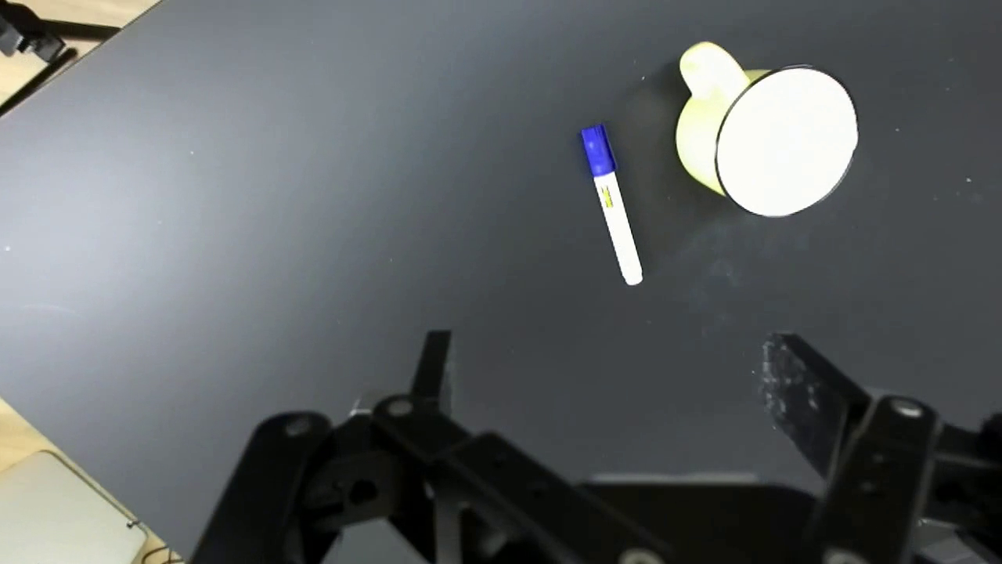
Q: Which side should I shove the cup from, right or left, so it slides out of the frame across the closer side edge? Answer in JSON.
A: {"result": "left"}
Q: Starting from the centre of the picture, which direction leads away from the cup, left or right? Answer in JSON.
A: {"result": "left"}
